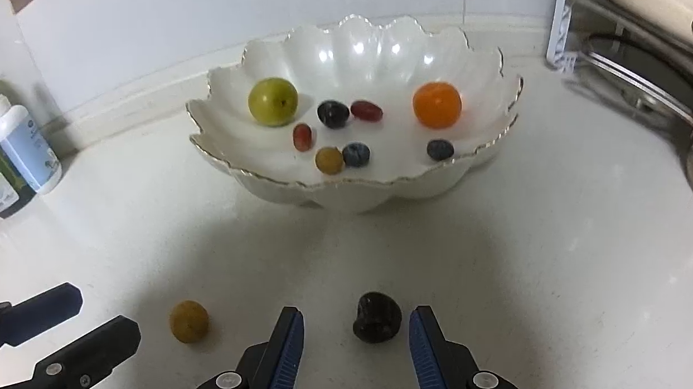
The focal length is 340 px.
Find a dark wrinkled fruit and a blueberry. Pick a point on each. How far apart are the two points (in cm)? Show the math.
Dark wrinkled fruit: pixel (377, 324), depth: about 18.2 cm
Blueberry: pixel (439, 151), depth: about 26.2 cm
Gap across the image: about 12.4 cm
Depth gap = 26.2 - 18.2 = 8.0 cm
Straight-line distance = sqrt(gap across the image^2 + depth gap^2) = sqrt(12.4^2 + 8.0^2) = 14.8 cm
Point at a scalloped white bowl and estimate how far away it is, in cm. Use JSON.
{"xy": [346, 63], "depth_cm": 36.2}
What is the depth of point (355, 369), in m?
0.184
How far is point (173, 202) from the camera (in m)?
0.287
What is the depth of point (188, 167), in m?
0.318
